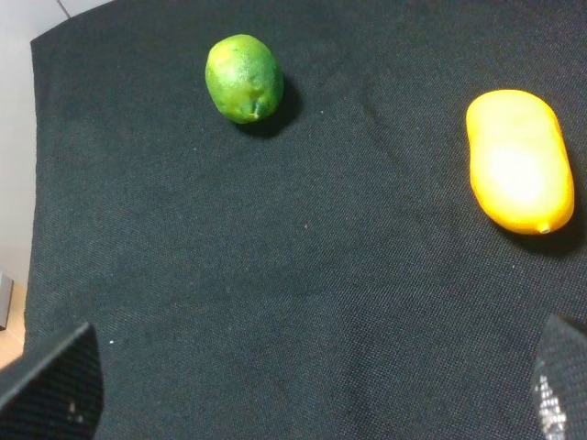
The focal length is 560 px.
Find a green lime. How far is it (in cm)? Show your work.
Location: (243, 78)
Edges: (230, 36), (258, 121)
Apparent size = √((258 − 230)² + (121 − 36)²) = 89 px
True size ≈ 5.8 cm
Depth = focal length × true size / apparent size = 560 × 5.8 / 89 = 36.5 cm
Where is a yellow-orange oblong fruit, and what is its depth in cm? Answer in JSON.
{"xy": [520, 159], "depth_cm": 28.0}
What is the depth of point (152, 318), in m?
0.33
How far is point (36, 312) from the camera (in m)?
0.36
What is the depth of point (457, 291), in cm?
29.1
